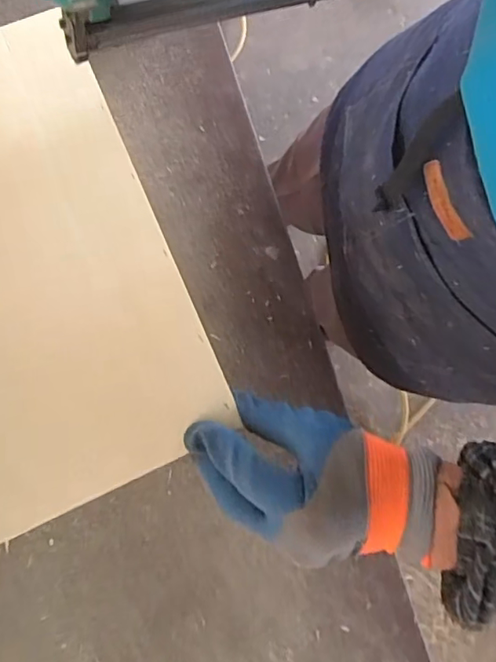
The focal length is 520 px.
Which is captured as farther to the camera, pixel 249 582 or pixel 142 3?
pixel 249 582

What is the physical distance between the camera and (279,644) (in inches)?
20.56

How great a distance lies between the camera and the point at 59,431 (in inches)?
13.97

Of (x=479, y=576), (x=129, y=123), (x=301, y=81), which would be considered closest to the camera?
(x=479, y=576)

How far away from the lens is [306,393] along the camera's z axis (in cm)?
53.1

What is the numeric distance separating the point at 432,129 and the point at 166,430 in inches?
11.24

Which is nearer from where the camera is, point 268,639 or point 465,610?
point 465,610

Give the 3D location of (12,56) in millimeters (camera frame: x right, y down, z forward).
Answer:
(-182, -211, 351)

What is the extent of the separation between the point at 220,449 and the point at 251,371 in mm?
157

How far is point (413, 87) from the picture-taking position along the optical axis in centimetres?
42.9

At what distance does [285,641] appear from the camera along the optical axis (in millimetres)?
523

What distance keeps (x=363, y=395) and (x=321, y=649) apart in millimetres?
920

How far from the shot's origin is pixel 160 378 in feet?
1.244

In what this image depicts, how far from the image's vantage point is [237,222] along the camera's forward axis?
0.516 metres

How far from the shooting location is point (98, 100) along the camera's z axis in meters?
0.362

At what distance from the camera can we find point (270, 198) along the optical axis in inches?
21.01

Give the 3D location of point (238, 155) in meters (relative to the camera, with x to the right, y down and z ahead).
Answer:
(-0.010, -0.182, 0.518)

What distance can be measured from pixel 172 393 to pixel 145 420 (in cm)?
2.6

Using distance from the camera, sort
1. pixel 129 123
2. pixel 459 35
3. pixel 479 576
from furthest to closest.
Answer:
pixel 129 123, pixel 459 35, pixel 479 576

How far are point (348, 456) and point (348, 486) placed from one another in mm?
19

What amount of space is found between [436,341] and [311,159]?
1.240 ft

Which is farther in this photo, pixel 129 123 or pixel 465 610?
pixel 129 123

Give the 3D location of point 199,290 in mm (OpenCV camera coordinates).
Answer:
(-48, -42, 509)
